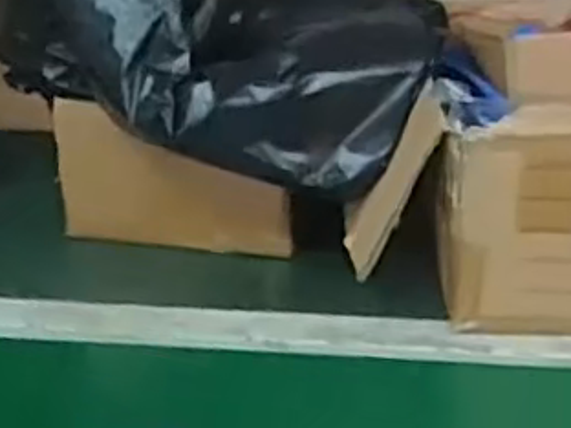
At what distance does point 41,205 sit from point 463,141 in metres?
0.483

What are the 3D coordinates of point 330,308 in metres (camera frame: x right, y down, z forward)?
(0.039, 0.081, 0.925)

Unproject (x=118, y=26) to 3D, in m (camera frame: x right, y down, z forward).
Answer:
(-0.132, -0.147, 0.811)

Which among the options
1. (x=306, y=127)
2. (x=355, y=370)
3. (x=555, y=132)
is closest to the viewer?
(x=555, y=132)

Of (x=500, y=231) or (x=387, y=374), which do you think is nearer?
(x=500, y=231)

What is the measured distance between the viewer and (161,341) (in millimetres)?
863

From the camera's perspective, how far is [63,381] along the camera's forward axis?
1.012 metres

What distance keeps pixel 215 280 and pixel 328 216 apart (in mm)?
127

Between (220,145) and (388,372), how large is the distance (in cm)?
25.2

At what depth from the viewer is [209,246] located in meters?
0.970

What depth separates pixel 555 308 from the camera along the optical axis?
0.806 meters

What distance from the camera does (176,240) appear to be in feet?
3.195

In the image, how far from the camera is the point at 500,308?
2.665 ft

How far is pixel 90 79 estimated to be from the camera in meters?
0.869

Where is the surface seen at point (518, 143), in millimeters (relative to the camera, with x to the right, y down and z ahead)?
(167, -51, 757)

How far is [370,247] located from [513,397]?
188 millimetres

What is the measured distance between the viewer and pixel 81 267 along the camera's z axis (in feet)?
3.291

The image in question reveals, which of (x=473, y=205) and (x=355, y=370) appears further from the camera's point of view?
(x=355, y=370)

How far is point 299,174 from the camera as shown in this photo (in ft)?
2.724

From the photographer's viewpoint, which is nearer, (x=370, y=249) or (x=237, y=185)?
(x=370, y=249)

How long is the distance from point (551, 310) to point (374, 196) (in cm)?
16.1

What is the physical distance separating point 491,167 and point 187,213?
0.312m

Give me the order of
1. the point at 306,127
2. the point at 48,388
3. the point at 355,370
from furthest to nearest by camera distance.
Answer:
the point at 48,388 > the point at 355,370 > the point at 306,127
